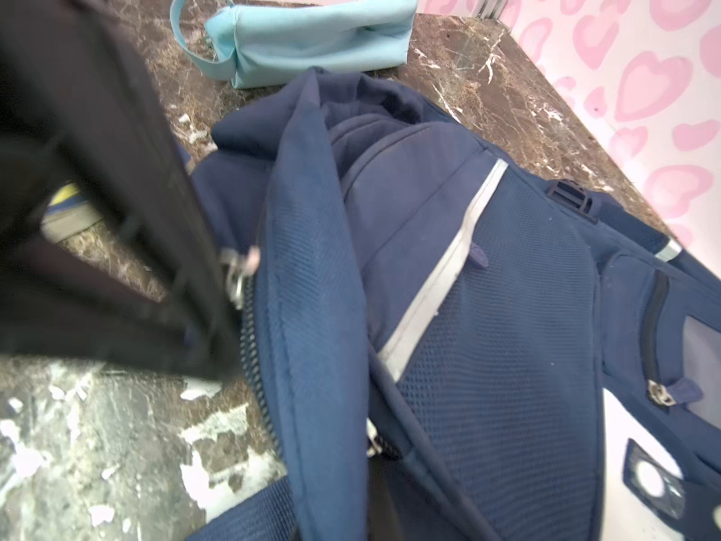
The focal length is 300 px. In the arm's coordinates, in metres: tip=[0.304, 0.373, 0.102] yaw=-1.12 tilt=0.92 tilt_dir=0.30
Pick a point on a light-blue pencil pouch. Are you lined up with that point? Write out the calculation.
Light-blue pencil pouch: pixel (311, 42)
Spot straight below the gripper: (307, 434)
Gap right in the picture ≈ -0.013 m
Gap up in the picture ≈ 0.305 m
Picture right, in the arm's axes = (cos(yaw), sin(yaw)) = (cos(-1.12), sin(-1.12)) = (0.436, -0.900)
Picture up, in the arm's axes = (-sin(yaw), cos(yaw)) = (0.900, 0.436)
Move = gap right × picture right + gap up × picture up = -0.013 × (0.436, -0.900) + 0.305 × (0.900, 0.436) = (0.269, 0.145) m
Goal = tip + move = (0.304, 0.373) + (0.269, 0.145) = (0.573, 0.518) m
Distance to move = √(0.269² + 0.145²) = 0.306 m
Lined up (within 0.02 m)? 0.306 ≥ 0.02, so no
